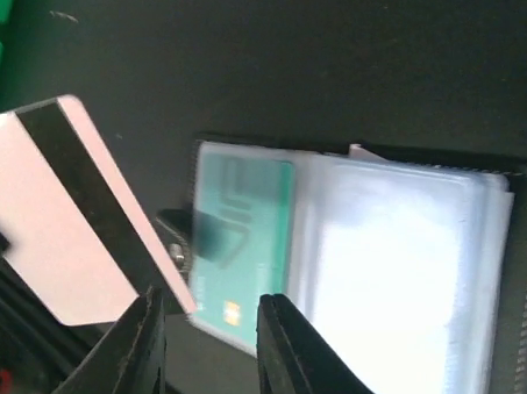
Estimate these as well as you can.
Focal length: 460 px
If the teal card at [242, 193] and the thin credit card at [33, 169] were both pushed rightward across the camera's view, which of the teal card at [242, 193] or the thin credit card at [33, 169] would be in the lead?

the teal card

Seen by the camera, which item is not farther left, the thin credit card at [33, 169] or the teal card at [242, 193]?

the teal card

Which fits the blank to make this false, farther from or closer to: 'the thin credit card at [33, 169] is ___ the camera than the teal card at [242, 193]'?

farther from

